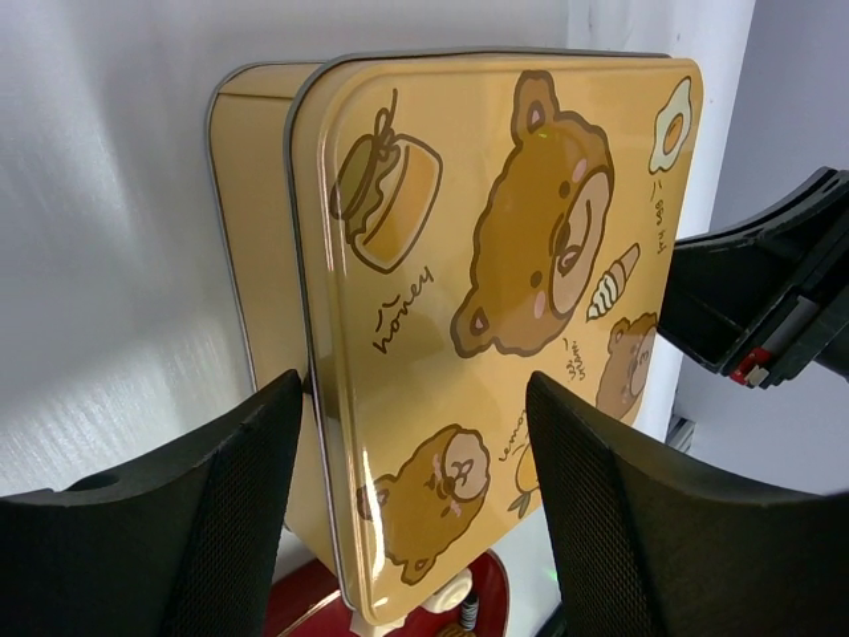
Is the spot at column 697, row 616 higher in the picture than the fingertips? no
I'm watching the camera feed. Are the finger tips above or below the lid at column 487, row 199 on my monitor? below
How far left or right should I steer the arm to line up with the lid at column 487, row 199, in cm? 2.0 to the right
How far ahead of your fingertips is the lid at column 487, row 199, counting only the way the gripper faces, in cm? 3.2
